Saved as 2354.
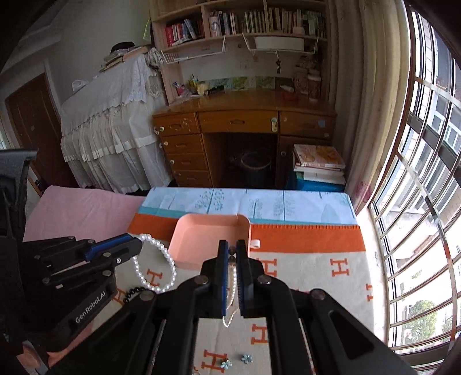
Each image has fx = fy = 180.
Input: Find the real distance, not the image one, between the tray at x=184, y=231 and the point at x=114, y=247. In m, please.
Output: roughly 0.316m
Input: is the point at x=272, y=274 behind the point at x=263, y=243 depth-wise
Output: no
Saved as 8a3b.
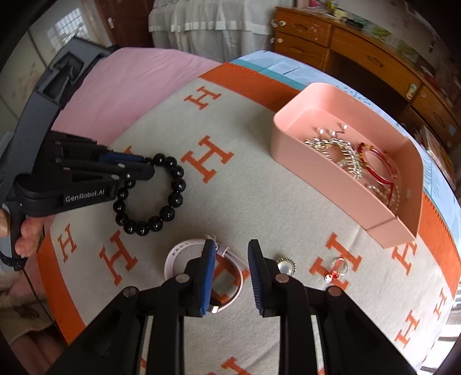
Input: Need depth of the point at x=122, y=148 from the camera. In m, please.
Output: roughly 0.210m
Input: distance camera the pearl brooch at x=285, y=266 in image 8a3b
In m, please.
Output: roughly 0.137m
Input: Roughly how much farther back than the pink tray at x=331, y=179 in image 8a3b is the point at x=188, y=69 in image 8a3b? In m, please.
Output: roughly 0.360m
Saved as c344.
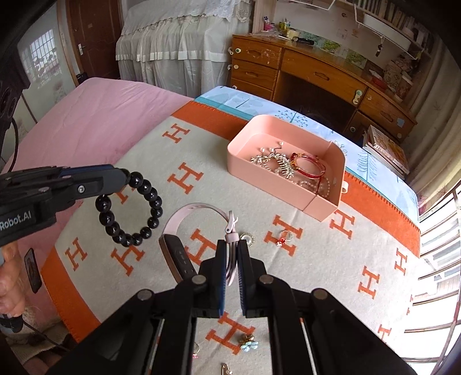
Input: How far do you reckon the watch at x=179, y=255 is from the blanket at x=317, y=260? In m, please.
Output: roughly 0.188m
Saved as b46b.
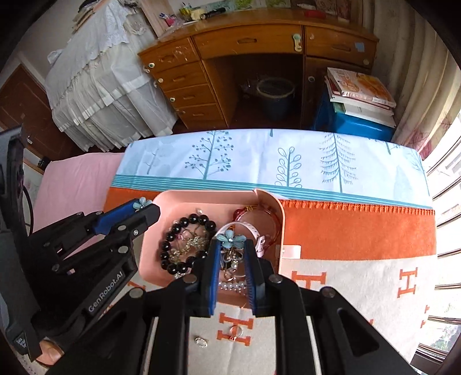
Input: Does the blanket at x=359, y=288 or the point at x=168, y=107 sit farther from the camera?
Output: the point at x=168, y=107
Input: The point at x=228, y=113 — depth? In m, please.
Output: roughly 1.124m
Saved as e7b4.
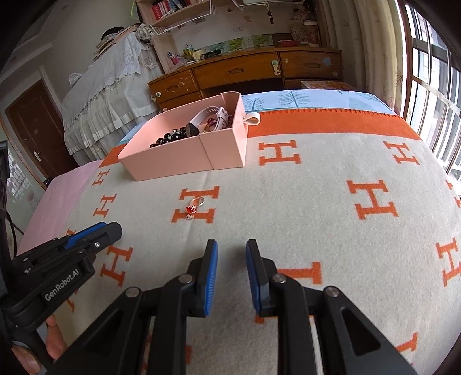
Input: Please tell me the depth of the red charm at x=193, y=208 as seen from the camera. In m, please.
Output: roughly 0.166m
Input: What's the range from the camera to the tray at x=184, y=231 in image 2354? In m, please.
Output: roughly 0.442m
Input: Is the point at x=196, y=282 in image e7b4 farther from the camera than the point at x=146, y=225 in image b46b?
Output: no
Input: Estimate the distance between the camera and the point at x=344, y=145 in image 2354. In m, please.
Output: roughly 0.791m
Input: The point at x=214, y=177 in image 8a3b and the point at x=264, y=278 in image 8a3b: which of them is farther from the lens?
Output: the point at x=214, y=177 in image 8a3b
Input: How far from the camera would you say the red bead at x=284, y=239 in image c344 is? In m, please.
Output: roughly 0.229m
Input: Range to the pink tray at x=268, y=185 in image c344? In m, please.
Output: roughly 0.248m
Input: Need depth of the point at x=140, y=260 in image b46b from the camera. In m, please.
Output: roughly 0.202m
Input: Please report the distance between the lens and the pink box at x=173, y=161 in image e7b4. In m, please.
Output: roughly 0.198m
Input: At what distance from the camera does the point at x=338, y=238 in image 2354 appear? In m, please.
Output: roughly 0.375m
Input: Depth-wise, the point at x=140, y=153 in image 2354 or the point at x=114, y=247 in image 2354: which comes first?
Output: the point at x=114, y=247 in image 2354
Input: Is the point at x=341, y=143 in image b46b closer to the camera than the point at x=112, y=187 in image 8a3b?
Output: no
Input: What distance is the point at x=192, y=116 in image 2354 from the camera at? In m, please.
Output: roughly 1.007m
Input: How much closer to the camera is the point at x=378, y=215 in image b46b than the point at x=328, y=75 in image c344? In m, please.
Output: 0.471m
